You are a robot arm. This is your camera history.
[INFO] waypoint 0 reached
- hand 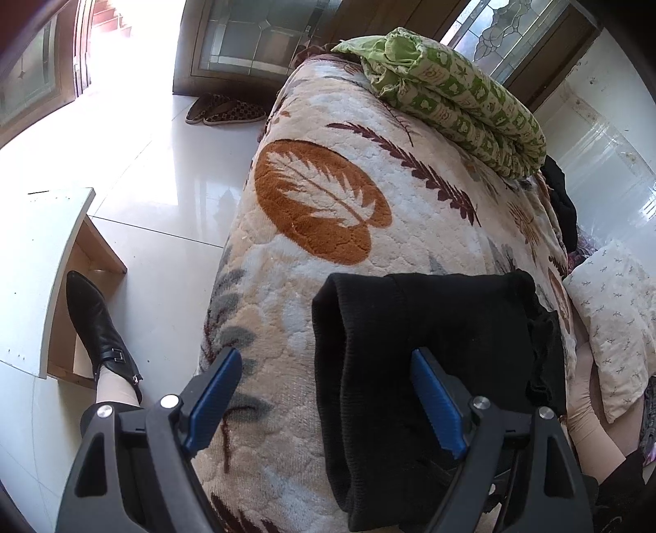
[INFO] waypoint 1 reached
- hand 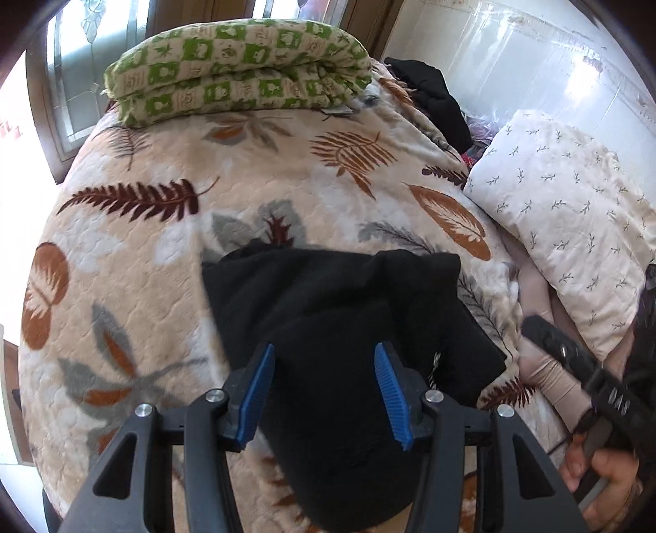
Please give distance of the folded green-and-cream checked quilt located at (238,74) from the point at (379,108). 294 mm
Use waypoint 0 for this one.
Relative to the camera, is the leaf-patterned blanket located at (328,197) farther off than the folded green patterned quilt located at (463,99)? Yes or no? No
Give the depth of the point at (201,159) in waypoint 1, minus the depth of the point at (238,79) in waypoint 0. -548 mm
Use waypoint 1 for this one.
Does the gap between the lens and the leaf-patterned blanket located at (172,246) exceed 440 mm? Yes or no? No
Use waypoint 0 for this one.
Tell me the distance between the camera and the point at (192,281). 532 mm
